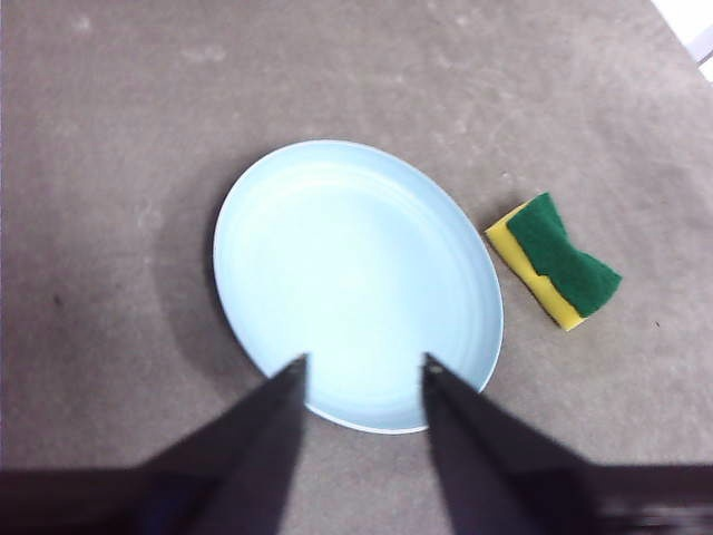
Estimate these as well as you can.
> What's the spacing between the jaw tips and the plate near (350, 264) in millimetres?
210
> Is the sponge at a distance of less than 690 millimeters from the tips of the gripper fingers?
yep
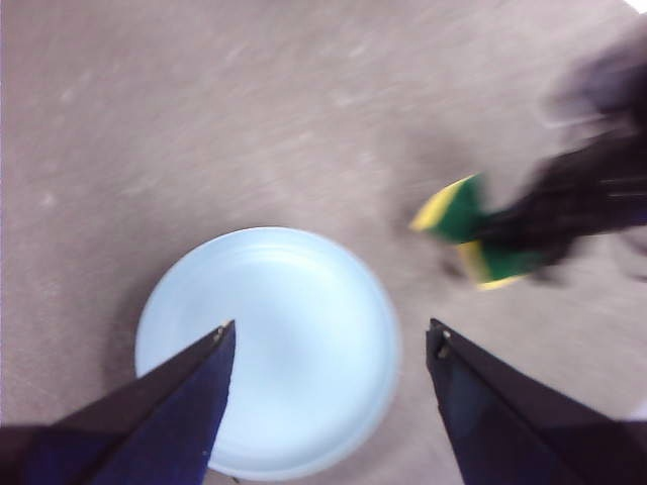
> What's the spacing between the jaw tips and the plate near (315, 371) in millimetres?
258
